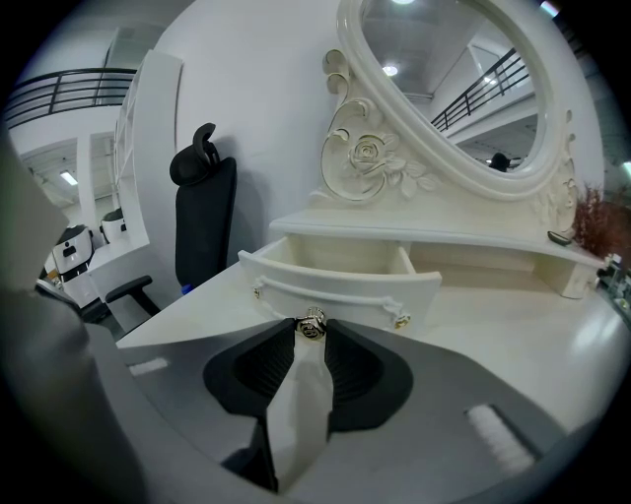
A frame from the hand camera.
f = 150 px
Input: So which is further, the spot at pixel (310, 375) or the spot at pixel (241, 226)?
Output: That's the spot at pixel (241, 226).
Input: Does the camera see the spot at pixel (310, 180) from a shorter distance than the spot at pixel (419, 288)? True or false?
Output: false
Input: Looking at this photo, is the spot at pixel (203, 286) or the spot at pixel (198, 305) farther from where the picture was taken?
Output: The spot at pixel (203, 286) is further.
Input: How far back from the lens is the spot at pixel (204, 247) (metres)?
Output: Roughly 0.392 m from the viewpoint.
